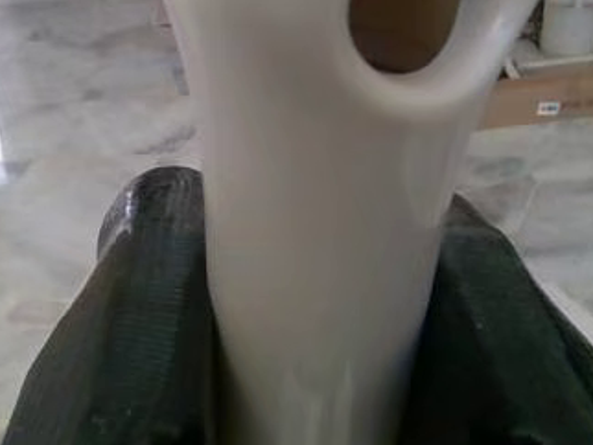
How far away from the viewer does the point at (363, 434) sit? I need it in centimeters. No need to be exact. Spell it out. eight centimetres
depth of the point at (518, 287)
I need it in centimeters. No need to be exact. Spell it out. seven centimetres
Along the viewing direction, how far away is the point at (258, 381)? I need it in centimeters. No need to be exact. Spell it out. seven centimetres
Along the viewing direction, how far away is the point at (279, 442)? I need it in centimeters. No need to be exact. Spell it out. eight centimetres
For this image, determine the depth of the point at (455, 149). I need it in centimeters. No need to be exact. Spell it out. six centimetres
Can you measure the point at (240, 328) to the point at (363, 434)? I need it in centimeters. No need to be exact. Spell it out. two centimetres
